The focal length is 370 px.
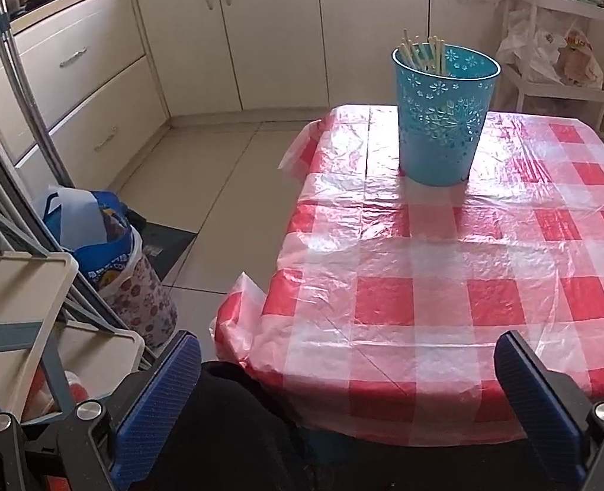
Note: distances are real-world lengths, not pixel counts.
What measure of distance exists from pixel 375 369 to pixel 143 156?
1430mm

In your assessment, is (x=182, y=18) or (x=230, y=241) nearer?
(x=230, y=241)

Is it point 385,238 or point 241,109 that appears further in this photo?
point 241,109

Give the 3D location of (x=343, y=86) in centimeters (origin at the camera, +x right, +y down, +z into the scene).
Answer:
(14.5, -60.3, 128.3)

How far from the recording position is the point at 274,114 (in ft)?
4.722

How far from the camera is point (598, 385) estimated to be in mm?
231

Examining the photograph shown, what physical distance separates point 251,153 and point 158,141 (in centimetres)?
50.6

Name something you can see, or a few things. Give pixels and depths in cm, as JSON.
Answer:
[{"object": "blue bag", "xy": [93, 232], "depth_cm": 66.9}, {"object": "teal perforated holder", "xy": [439, 119], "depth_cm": 37.5}, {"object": "red-checked table", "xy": [466, 296], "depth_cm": 33.1}]

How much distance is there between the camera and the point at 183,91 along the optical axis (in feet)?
4.664

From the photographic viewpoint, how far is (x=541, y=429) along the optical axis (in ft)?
0.235

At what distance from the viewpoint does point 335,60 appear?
1.213m

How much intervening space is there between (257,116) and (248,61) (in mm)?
252

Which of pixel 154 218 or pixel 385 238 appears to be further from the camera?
pixel 154 218

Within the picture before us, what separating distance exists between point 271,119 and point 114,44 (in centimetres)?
73.4

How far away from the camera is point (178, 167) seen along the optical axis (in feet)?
4.460

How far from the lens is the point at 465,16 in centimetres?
95.9

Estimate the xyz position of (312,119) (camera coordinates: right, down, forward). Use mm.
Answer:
(38, -510, 1424)

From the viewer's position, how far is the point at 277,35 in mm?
1178
